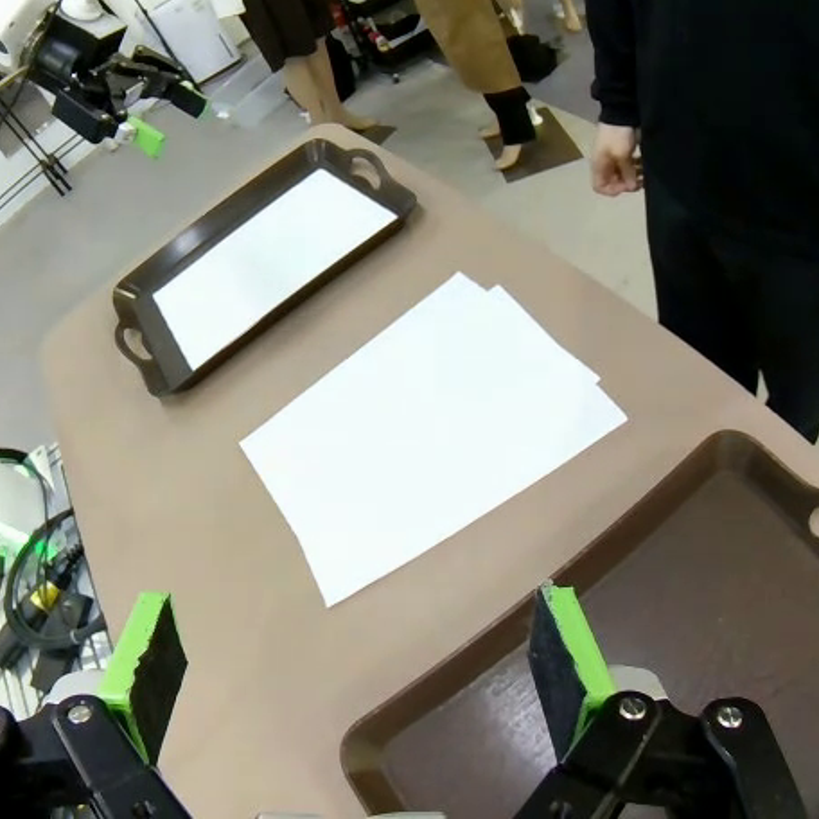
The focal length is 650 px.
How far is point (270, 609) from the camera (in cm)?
54.9
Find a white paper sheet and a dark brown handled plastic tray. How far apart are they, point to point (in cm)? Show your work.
White paper sheet: at (453, 410), depth ≈ 58.6 cm
Dark brown handled plastic tray: at (710, 590), depth ≈ 40.4 cm
Difference across the image ≈ 20.8 cm
Depth difference = 58.6 − 40.4 = 18.2 cm
Total distance = √(difference across the image² + depth difference²) = √(20.8² + 18.2²) = 27.6 cm
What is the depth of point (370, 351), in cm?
66.8
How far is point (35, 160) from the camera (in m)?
3.998
